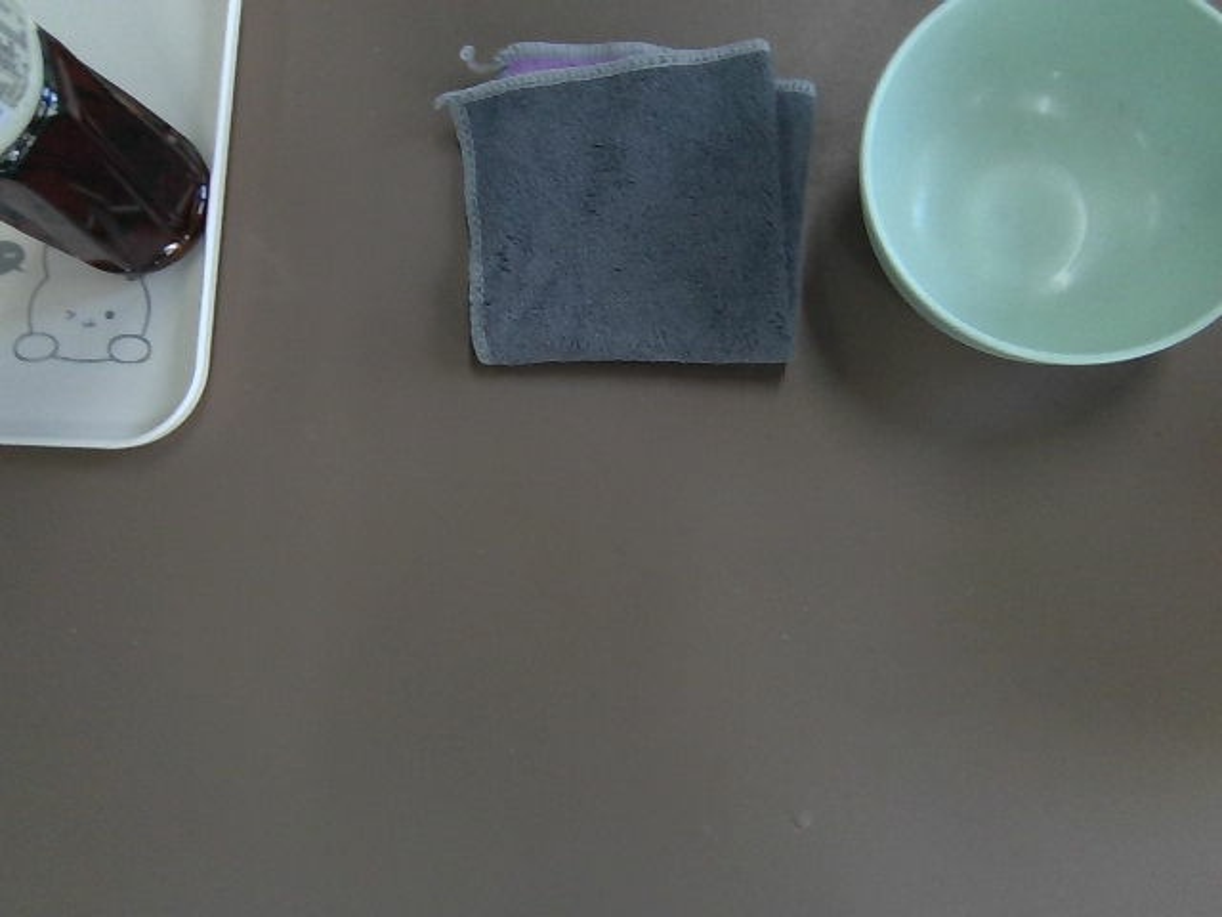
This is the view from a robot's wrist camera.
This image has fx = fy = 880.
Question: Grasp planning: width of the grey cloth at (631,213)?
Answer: The physical width of the grey cloth at (631,213) comes out to 13.2 cm.

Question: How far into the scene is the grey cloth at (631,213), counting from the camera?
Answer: Seen from the camera, the grey cloth at (631,213) lies at a depth of 34.2 cm.

